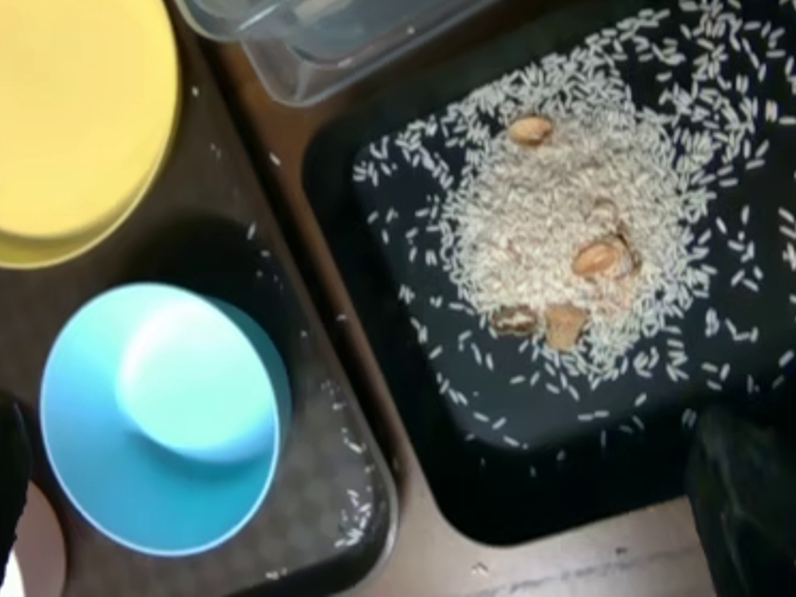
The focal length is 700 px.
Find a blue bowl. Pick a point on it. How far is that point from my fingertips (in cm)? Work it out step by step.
Where the fingertips would meet: at (347, 464), depth ≈ 9.5 cm
Blue bowl: at (167, 403), depth ≈ 35.2 cm
Ahead = object depth − fingertip depth = 35.2 − 9.5 = 25.7 cm
Right of the fingertips ≈ -9.2 cm
Down from the fingertips ≈ 6.4 cm
Distance = √(ahead² + right² + down²) = √(25.7² + (-9.2)² + 6.4²) = 28.0 cm
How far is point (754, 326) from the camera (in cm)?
27.7
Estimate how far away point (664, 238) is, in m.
0.285
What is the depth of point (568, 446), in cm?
29.9
